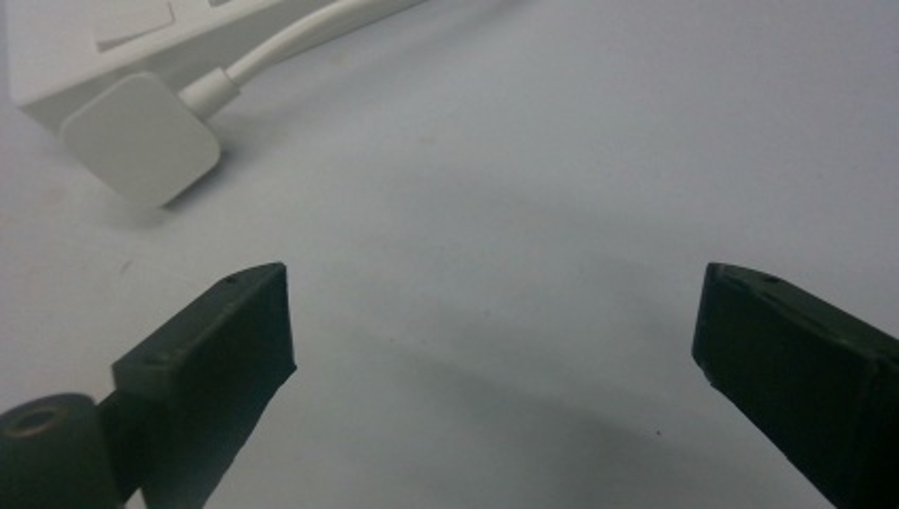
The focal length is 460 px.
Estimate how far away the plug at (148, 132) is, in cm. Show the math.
True span ≈ 3.6 cm
Edge pixels: (102, 179), (181, 100)
Apparent span = √((181 − 102)² + (179 − 100)²) = 112 px
Depth = focal length × true span ÷ apparent span = 460 × 3.6 ÷ 112 = 14.8 cm
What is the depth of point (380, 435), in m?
0.130
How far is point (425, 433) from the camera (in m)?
0.130
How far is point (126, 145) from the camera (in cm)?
14.8
